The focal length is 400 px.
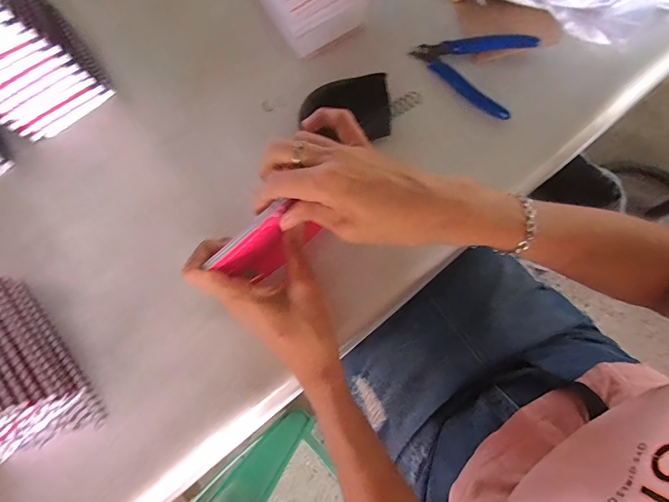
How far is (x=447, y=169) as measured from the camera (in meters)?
0.45

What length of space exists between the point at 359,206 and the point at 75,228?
1.024 ft

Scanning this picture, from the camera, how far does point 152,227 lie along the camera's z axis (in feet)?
1.31

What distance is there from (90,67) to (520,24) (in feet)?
1.50

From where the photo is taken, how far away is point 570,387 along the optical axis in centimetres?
36.4

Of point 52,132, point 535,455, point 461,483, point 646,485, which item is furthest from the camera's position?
point 52,132

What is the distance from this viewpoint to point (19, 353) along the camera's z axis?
33.0 cm

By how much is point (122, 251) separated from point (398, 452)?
364 millimetres

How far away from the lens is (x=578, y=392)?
1.175 feet

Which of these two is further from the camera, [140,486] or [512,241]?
[140,486]

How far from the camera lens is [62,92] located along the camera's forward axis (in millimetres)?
406

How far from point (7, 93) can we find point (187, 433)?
0.34 meters

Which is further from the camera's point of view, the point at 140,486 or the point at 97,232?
the point at 97,232

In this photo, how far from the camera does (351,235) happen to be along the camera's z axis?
0.28 metres

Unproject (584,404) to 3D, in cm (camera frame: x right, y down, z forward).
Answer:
(22.8, 13.9, 34.7)

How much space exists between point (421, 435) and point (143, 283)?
0.34m

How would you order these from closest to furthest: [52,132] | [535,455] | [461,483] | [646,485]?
[646,485]
[535,455]
[461,483]
[52,132]

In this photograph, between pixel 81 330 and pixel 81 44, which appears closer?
pixel 81 330

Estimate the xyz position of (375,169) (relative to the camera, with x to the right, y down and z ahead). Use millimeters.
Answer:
(28, -54, 265)

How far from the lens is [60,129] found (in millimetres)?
431

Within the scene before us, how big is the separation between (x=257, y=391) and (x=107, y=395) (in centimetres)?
12.9

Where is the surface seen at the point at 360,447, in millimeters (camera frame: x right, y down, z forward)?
(21, 150, 304)

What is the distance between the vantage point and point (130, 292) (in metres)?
0.38
